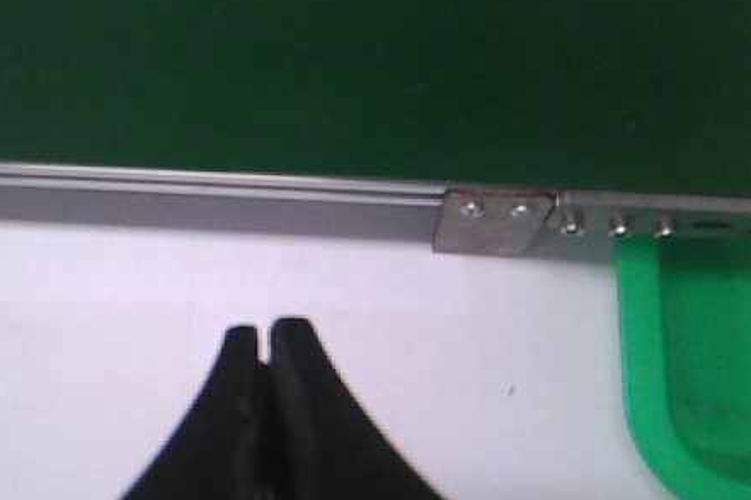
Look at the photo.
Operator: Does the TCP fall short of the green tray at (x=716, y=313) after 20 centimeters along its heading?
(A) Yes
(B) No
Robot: B
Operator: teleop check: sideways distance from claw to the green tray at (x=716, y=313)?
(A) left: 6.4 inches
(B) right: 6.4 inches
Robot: B
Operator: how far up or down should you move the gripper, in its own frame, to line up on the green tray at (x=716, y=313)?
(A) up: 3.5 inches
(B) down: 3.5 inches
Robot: B
